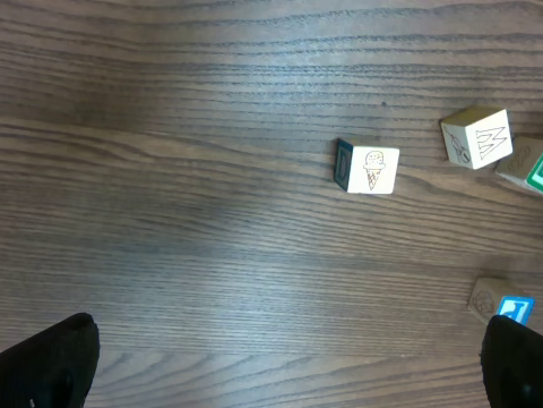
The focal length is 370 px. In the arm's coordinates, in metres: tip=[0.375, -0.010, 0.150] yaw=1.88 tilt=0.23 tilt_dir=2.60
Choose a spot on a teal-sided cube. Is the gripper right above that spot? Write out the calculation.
Teal-sided cube: at (539, 166)
Spot straight below the gripper: (241, 184)
Offset right in the image ≈ 0.198 m
Offset up in the image ≈ 0.014 m
Image right, in the arm's axes = (cos(yaw), sin(yaw)) = (cos(1.88), sin(1.88)) = (-0.304, 0.953)
Image up, in the arm's axes = (-sin(yaw), cos(yaw)) = (-0.953, -0.304)
Move = offset right * image right + offset up * image up = 0.198 * (-0.304, 0.953) + 0.014 * (-0.953, -0.304) = (-0.074, 0.184) m
New position = tip + move = (0.375, -0.010) + (-0.074, 0.184) = (0.301, 0.174) m
Distance to move = sqrt((-0.074)^2 + 0.184^2) = 0.198 m
Lined up (within 0.02 m)? 0.198 >= 0.02, so no
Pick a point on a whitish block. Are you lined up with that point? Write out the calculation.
Whitish block: at (476, 129)
Spot straight below the gripper: (241, 184)
Offset right in the image ≈ 0.146 m
Offset up in the image ≈ 0.039 m
Image right, in the arm's axes = (cos(yaw), sin(yaw)) = (cos(1.88), sin(1.88)) = (-0.304, 0.953)
Image up, in the arm's axes = (-sin(yaw), cos(yaw)) = (-0.953, -0.304)
Move = offset right * image right + offset up * image up = 0.146 * (-0.304, 0.953) + 0.039 * (-0.953, -0.304) = (-0.082, 0.127) m
New position = tip + move = (0.375, -0.010) + (-0.082, 0.127) = (0.293, 0.117) m
Distance to move = sqrt((-0.082)^2 + 0.127^2) = 0.151 m
Lined up (within 0.02 m)? 0.151 >= 0.02, so no
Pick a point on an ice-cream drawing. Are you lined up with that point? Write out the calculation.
Ice-cream drawing: at (376, 164)
Spot straight below the gripper: (241, 184)
Offset right in the image ≈ 0.080 m
Offset up in the image ≈ 0.017 m
Image right, in the arm's axes = (cos(yaw), sin(yaw)) = (cos(1.88), sin(1.88)) = (-0.304, 0.953)
Image up, in the arm's axes = (-sin(yaw), cos(yaw)) = (-0.953, -0.304)
Move = offset right * image right + offset up * image up = 0.080 * (-0.304, 0.953) + 0.017 * (-0.953, -0.304) = (-0.041, 0.071) m
New position = tip + move = (0.375, -0.010) + (-0.041, 0.071) = (0.334, 0.061) m
Distance to move = sqrt((-0.041)^2 + 0.071^2) = 0.082 m
Lined up (within 0.02 m)? 0.082 >= 0.02, so no
